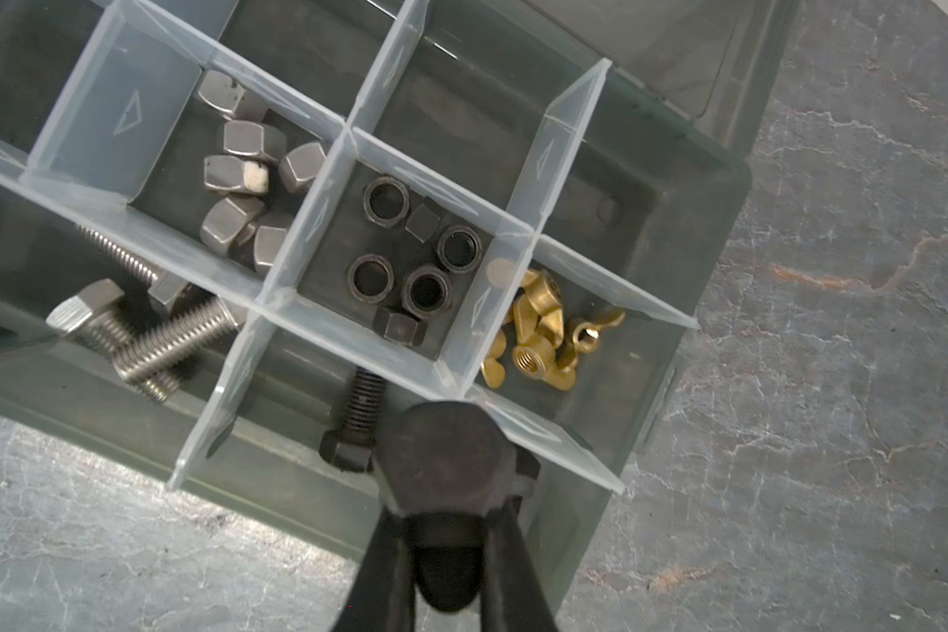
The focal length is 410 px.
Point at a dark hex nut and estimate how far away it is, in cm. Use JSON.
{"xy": [395, 325], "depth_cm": 17.4}
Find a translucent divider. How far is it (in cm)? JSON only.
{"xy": [558, 256], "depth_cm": 16.2}
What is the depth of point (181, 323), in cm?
15.8
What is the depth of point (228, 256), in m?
0.17
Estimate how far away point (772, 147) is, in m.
0.23
